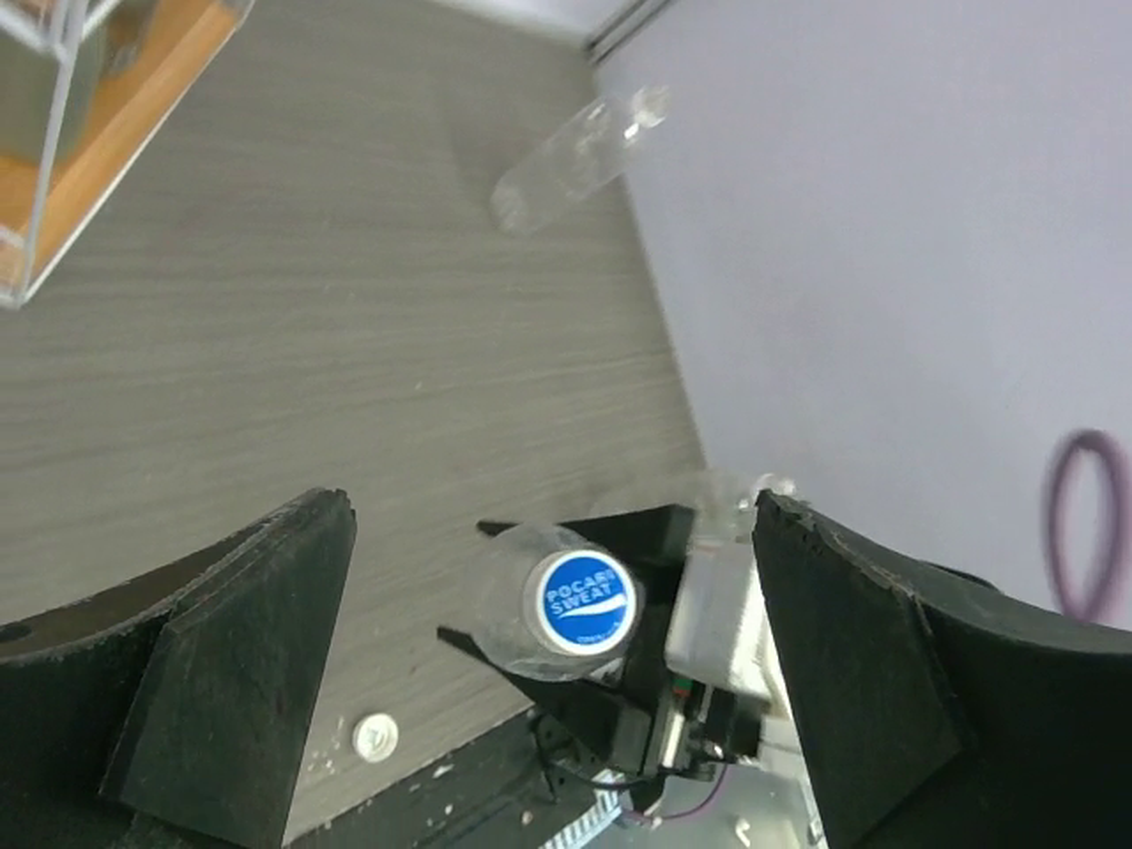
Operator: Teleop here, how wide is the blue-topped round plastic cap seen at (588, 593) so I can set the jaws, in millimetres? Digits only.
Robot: 28
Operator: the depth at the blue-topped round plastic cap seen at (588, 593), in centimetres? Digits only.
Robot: 19.7
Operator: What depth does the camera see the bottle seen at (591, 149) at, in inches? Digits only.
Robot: 24.0
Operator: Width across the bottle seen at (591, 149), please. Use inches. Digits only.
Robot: 2.4
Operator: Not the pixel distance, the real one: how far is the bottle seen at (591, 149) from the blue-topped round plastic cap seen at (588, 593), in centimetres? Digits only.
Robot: 50.6
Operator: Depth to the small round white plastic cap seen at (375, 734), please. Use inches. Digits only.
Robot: 19.4
